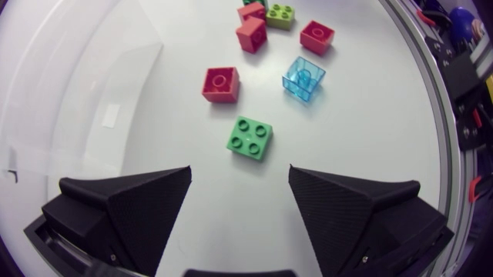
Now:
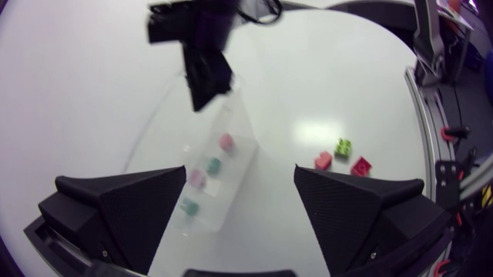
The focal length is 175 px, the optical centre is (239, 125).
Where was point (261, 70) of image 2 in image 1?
out of view
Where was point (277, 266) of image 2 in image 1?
[211, 224]
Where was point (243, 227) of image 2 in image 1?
[147, 162]
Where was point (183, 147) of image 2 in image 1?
[91, 85]
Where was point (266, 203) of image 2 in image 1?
[174, 114]
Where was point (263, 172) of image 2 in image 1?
[169, 74]
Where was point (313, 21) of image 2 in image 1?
out of view
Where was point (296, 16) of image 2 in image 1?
out of view
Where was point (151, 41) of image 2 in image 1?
out of view
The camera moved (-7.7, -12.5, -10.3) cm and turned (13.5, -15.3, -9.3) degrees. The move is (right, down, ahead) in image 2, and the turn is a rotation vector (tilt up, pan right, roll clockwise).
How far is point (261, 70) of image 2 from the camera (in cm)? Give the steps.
Match in image 1: out of view, so can't triangulate
Depth ≈ 55.5 cm
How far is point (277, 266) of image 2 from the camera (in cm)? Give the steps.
Match in image 1: (211, 224)
Lens distortion: too large to triangulate
Depth ≈ 23.2 cm
